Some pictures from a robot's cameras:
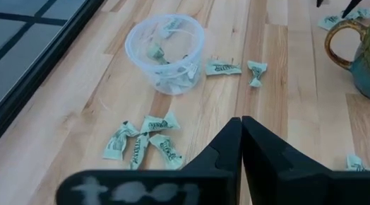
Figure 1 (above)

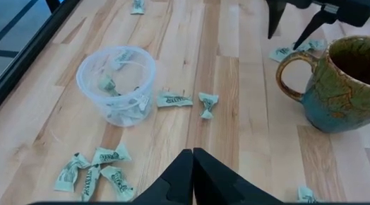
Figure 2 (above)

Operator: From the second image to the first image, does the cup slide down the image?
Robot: no
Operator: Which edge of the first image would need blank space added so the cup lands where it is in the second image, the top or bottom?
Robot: top
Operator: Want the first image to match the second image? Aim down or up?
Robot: up
